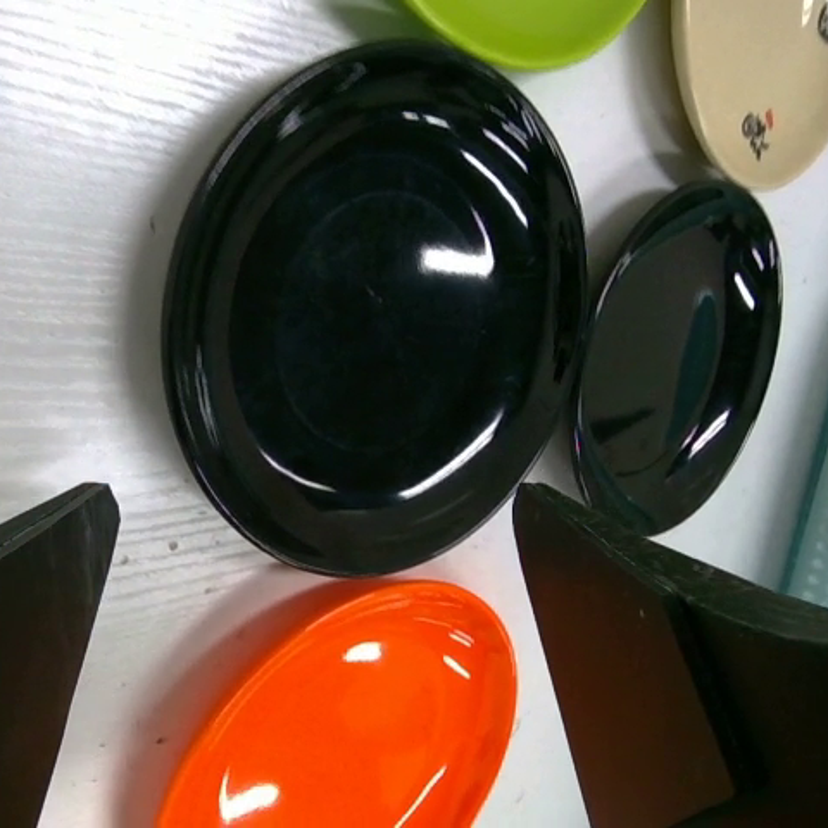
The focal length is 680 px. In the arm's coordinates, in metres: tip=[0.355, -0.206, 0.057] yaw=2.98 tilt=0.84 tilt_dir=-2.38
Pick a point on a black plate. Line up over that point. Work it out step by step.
Black plate: pixel (376, 280)
Where the gripper would land: (244, 460)
Gap right in the image ≈ 0.048 m
Gap up in the image ≈ 0.044 m
Image right, in the arm's axes = (cos(yaw), sin(yaw)) = (cos(2.98), sin(2.98)) = (-0.987, 0.161)
Image up, in the arm's axes = (-sin(yaw), cos(yaw)) = (-0.161, -0.987)
Move = gap right * image right + gap up * image up = 0.048 * (-0.987, 0.161) + 0.044 * (-0.161, -0.987) = (-0.054, -0.036) m
New position = tip + move = (0.355, -0.206) + (-0.054, -0.036) = (0.301, -0.242) m
Distance to move = sqrt((-0.054)^2 + (-0.036)^2) = 0.065 m
Already lined up (within 0.02 m)? 0.065 >= 0.02, so no
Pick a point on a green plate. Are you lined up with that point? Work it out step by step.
Green plate: pixel (508, 33)
Where the gripper would land: (244, 460)
Gap right in the image ≈ 0.089 m
Gap up in the image ≈ 0.114 m
Image right, in the arm's axes = (cos(yaw), sin(yaw)) = (cos(2.98), sin(2.98)) = (-0.987, 0.161)
Image up, in the arm's axes = (-sin(yaw), cos(yaw)) = (-0.161, -0.987)
Move = gap right * image right + gap up * image up = 0.089 * (-0.987, 0.161) + 0.114 * (-0.161, -0.987) = (-0.106, -0.098) m
New position = tip + move = (0.355, -0.206) + (-0.106, -0.098) = (0.249, -0.304) m
Distance to move = sqrt((-0.106)^2 + (-0.098)^2) = 0.144 m
Lined up (within 0.02 m)? 0.144 >= 0.02, so no
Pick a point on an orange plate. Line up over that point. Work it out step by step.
Orange plate: pixel (376, 716)
Where the gripper would land: (244, 460)
Gap right in the image ≈ 0.053 m
Gap up in the image ≈ -0.110 m
Image right, in the arm's axes = (cos(yaw), sin(yaw)) = (cos(2.98), sin(2.98)) = (-0.987, 0.161)
Image up, in the arm's axes = (-sin(yaw), cos(yaw)) = (-0.161, -0.987)
Move = gap right * image right + gap up * image up = 0.053 * (-0.987, 0.161) + (-0.110) * (-0.161, -0.987) = (-0.035, 0.117) m
New position = tip + move = (0.355, -0.206) + (-0.035, 0.117) = (0.320, -0.089) m
Distance to move = sqrt((-0.035)^2 + 0.117^2) = 0.122 m
Already lined up (within 0.02 m)? 0.122 >= 0.02, so no
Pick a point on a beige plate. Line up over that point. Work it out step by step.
Beige plate: pixel (768, 85)
Where the gripper would land: (244, 460)
Gap right in the image ≈ 0.256 m
Gap up in the image ≈ 0.120 m
Image right, in the arm's axes = (cos(yaw), sin(yaw)) = (cos(2.98), sin(2.98)) = (-0.987, 0.161)
Image up, in the arm's axes = (-sin(yaw), cos(yaw)) = (-0.161, -0.987)
Move = gap right * image right + gap up * image up = 0.256 * (-0.987, 0.161) + 0.120 * (-0.161, -0.987) = (-0.272, -0.077) m
New position = tip + move = (0.355, -0.206) + (-0.272, -0.077) = (0.083, -0.283) m
Distance to move = sqrt((-0.272)^2 + (-0.077)^2) = 0.283 m
Already lined up (within 0.02 m)? 0.283 >= 0.02, so no
